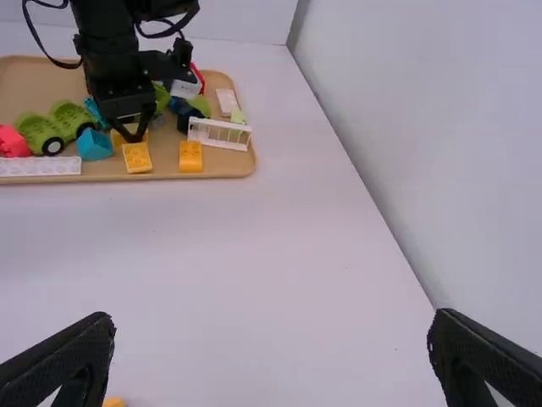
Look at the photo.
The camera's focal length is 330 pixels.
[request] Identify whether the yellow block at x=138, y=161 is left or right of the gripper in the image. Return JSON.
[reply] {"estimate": "left"}
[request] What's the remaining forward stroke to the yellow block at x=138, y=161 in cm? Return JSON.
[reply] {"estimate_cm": 36.3}
